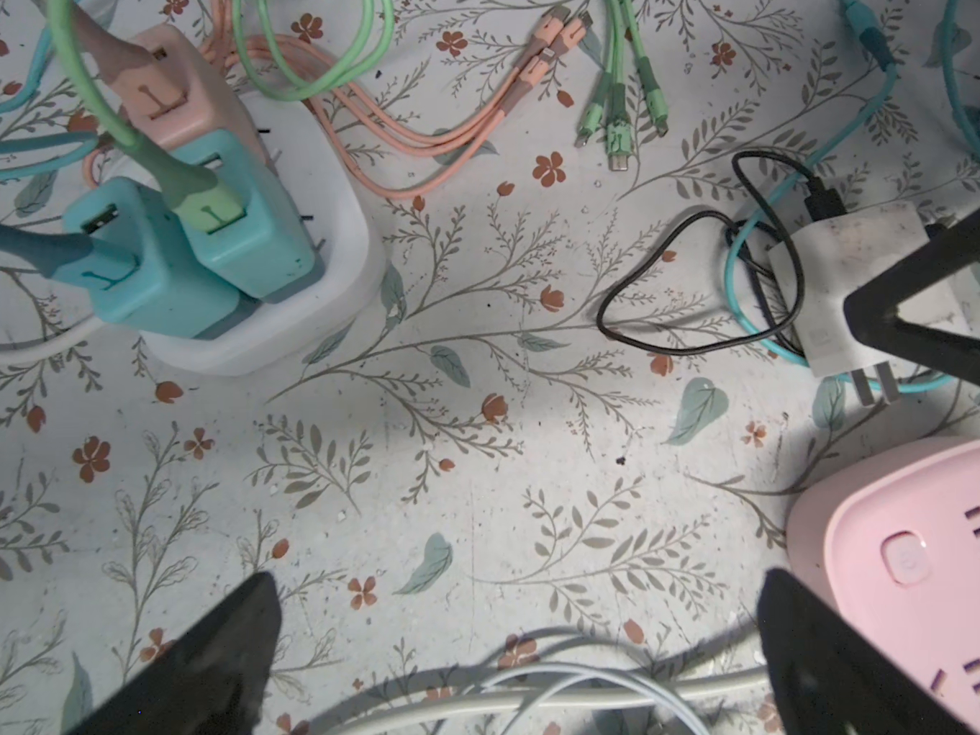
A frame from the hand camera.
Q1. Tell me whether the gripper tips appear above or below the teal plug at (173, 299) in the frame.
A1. below

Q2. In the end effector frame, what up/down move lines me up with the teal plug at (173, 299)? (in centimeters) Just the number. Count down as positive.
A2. -2.6

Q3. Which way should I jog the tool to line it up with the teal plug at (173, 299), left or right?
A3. left

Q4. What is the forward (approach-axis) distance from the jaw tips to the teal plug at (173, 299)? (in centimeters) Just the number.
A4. 7.7

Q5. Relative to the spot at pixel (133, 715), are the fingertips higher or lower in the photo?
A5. higher

